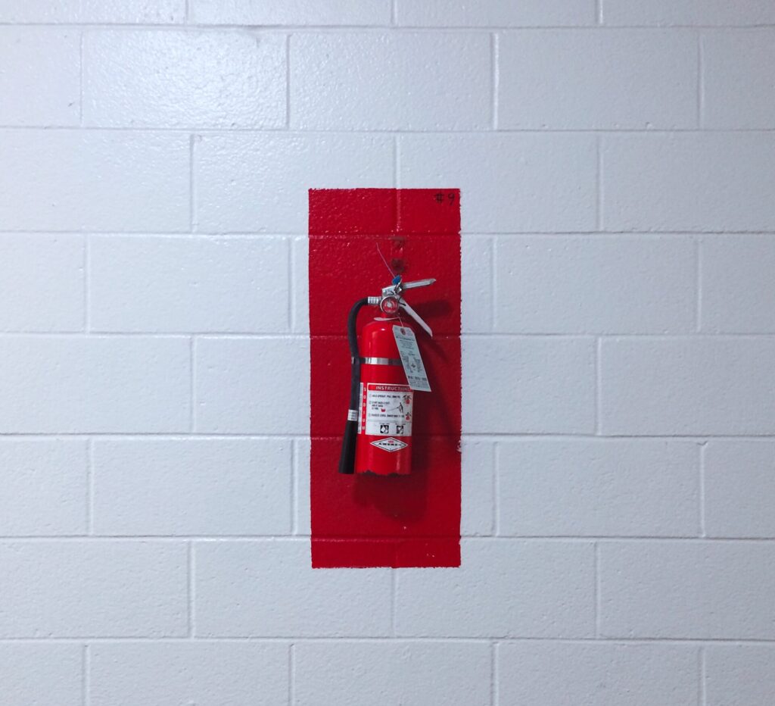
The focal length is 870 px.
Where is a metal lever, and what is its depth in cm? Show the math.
Pixel: (399, 301)
Endpoints: (389, 286), (432, 332)
Apparent span = √((432 − 389)² + (332 − 286)²) = 63 px
Real span ≈ 12.2 cm
Depth = focal length × real span ÷ apparent span = 870 × 12.2 ÷ 63 = 168.5 cm
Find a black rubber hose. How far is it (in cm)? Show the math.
Pixel: (353, 392)
Endpoints: (348, 473), (359, 299)
Apparent span = √((359 − 348)² + (473 − 299)²) = 174 px
Real span ≈ 33.8 cm
Depth = focal length × real span ÷ apparent span = 870 × 33.8 ÷ 174 = 169.0 cm
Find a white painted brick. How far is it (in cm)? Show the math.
Pixel: (592, 285)
Endpoints: (495, 284), (695, 285)
Apparent span = √((695 − 495)² + (285 − 284)²) = 200 px
Real span ≈ 40.7 cm
Depth = focal length × real span ÷ apparent span = 870 × 40.7 ÷ 200 = 177.0 cm
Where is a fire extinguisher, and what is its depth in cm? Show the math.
Pixel: (381, 385)
Endpoints: (373, 473), (394, 277)
Apparent span = √((394 − 373)² + (473 − 277)²) = 197 px
Real span ≈ 37.6 cm
Depth = focal length × real span ÷ apparent span = 870 × 37.6 ÷ 197 = 166.1 cm
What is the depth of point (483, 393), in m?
1.77
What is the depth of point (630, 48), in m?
1.76
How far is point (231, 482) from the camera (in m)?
1.76
